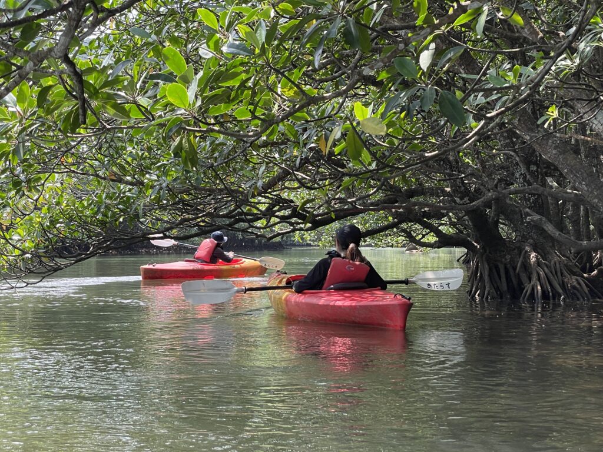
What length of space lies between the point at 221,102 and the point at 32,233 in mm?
7069

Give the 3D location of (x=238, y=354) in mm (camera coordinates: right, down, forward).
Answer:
(-673, 1380, 7887)

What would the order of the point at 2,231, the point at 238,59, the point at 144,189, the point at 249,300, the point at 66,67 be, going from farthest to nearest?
the point at 249,300
the point at 2,231
the point at 144,189
the point at 238,59
the point at 66,67

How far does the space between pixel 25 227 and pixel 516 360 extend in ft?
21.5

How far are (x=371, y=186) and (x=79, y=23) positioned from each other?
26.7 feet

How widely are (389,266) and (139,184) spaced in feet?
63.1

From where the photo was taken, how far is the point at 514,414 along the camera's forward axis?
5.22 meters

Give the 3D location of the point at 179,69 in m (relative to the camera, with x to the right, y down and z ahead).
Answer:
(-0.51, -0.66, 3.09)

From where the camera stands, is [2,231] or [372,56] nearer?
[372,56]

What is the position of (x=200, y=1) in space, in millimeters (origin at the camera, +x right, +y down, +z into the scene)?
(-836, -1859, 6086)

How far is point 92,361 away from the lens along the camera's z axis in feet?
25.1

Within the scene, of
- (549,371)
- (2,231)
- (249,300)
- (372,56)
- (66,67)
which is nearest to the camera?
(66,67)

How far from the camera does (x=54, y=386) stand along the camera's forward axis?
636 centimetres

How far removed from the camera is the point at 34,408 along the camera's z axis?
18.3 ft

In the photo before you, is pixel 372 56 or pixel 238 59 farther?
pixel 372 56

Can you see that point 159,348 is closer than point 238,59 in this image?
No

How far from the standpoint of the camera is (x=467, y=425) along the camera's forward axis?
4.97 metres

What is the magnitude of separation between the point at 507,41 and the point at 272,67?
134 inches

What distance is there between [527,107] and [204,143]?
3118mm

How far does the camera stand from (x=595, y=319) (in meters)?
10.2

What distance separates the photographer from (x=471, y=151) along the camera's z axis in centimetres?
955

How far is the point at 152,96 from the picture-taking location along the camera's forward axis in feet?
12.3

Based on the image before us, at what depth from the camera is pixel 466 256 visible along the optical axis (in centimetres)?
2677
